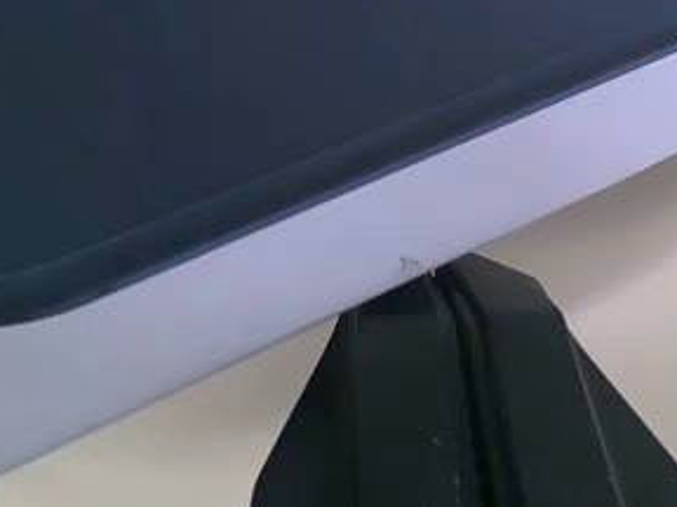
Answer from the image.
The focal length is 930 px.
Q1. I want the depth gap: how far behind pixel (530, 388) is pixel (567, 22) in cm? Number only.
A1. 2.1

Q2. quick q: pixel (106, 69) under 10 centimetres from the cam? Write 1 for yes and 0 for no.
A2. 1

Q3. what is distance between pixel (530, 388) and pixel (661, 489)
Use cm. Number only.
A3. 1.2

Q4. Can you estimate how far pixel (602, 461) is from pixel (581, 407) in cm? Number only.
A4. 0.5

